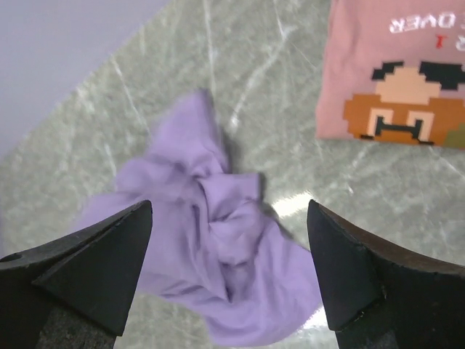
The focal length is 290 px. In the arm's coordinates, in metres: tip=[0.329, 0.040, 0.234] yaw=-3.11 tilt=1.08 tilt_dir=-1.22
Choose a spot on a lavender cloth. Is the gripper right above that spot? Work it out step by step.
Lavender cloth: pixel (220, 259)
Going straight down, the gripper lands at: (331, 206)
Gap right in the image ≈ -0.135 m
Gap up in the image ≈ -0.069 m
Image right, in the arm's axes = (cos(yaw), sin(yaw)) = (cos(-3.11), sin(-3.11)) = (-1.000, -0.032)
Image up, in the arm's axes = (-sin(yaw), cos(yaw)) = (0.032, -1.000)
Move = gap right × image right + gap up × image up = -0.135 × (-1.000, -0.032) + (-0.069) × (0.032, -1.000) = (0.133, 0.073) m
New position = tip + move = (0.329, 0.040) + (0.133, 0.073) = (0.462, 0.113) m
Length of the move = √(0.133² + 0.073²) = 0.152 m
Lined up (within 0.02 m)? 0.152 ≥ 0.02, so no
